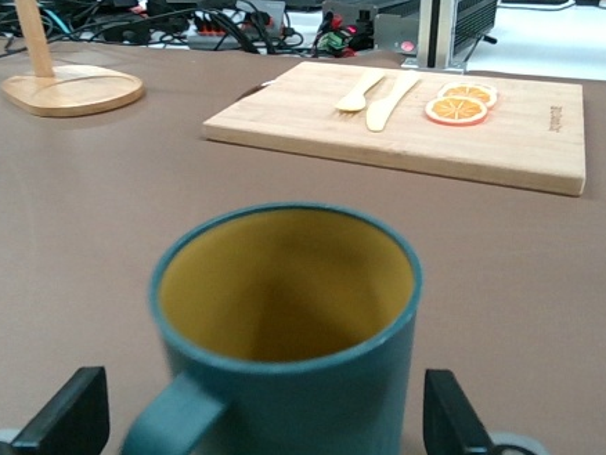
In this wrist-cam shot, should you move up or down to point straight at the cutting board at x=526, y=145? up
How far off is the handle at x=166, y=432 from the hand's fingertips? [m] 0.04
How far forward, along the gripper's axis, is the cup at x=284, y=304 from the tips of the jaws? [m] 0.05
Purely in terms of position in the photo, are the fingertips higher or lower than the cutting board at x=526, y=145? lower
